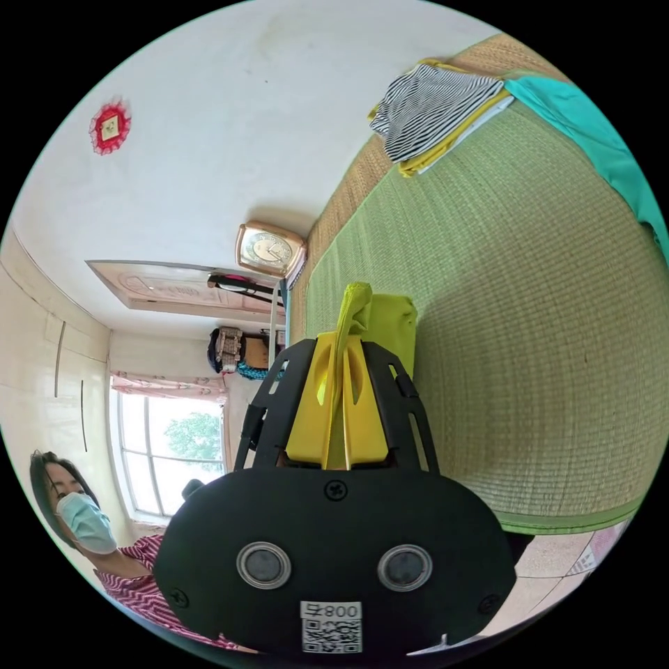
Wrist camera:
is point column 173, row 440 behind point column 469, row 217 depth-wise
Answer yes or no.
yes

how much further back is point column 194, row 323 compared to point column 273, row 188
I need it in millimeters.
~1298 mm

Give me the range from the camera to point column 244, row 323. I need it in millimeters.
~2054 mm

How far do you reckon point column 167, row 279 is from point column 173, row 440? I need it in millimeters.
~2462 mm

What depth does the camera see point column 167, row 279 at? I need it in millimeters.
~1117 mm

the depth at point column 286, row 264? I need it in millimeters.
~1043 mm

